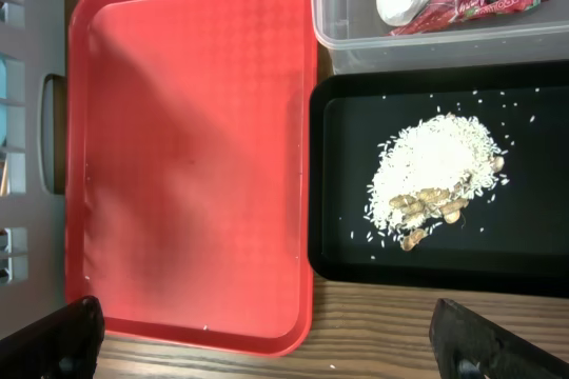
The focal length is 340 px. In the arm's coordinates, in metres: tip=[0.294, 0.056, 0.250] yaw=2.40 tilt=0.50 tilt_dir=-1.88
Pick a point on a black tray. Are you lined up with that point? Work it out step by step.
Black tray: pixel (535, 254)
Where the gripper would land: (324, 230)
Error right in the picture ≈ 0.184 m
Error up in the picture ≈ -0.016 m
Picture right, in the arm's axes = (cos(yaw), sin(yaw)) = (cos(2.40), sin(2.40)) = (-0.737, 0.675)
Picture up, in the arm's axes = (-sin(yaw), cos(yaw)) = (-0.675, -0.737)
Move = error right * picture right + error up * picture up = 0.184 * (-0.737, 0.675) + (-0.016) * (-0.675, -0.737) = (-0.125, 0.136) m
New position = tip + move = (0.294, 0.056) + (-0.125, 0.136) = (0.169, 0.192) m
Length of the move = sqrt((-0.125)^2 + 0.136^2) = 0.185 m
Lined up (within 0.02 m)? 0.185 >= 0.02, so no
